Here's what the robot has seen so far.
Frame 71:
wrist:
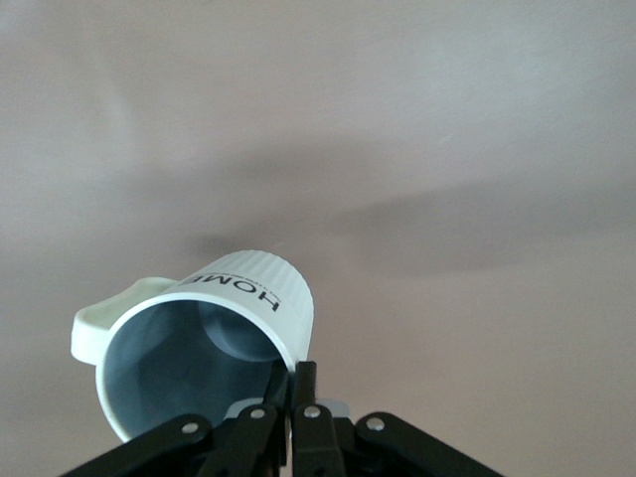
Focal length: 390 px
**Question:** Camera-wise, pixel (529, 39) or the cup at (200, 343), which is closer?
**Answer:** the cup at (200, 343)

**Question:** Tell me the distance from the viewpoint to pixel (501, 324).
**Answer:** 388 mm

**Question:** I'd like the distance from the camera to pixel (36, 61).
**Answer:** 364 mm

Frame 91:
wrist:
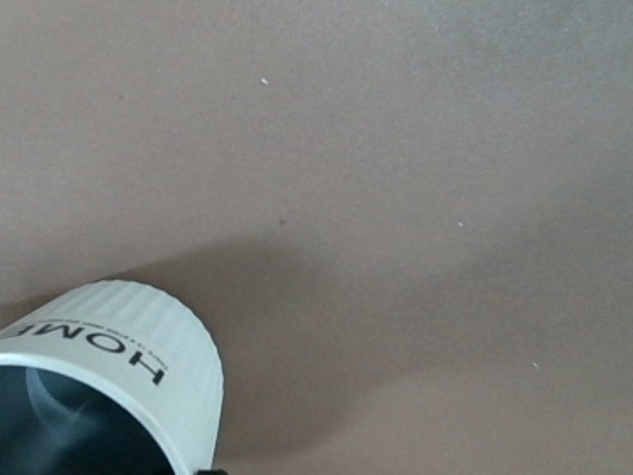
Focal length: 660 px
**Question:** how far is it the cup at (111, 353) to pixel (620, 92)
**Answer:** 186 mm

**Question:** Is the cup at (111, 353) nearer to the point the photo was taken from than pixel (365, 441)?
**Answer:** yep

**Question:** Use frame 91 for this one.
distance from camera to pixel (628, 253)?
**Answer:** 242 mm

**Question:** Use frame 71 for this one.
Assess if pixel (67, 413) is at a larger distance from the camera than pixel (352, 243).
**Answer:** yep

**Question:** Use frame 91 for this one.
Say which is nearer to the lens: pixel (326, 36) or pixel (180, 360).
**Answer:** pixel (180, 360)

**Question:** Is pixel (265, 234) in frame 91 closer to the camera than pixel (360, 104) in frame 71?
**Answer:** yep

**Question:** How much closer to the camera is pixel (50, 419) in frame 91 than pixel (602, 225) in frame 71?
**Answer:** 135 mm

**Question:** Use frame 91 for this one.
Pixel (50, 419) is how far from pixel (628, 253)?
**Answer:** 209 mm

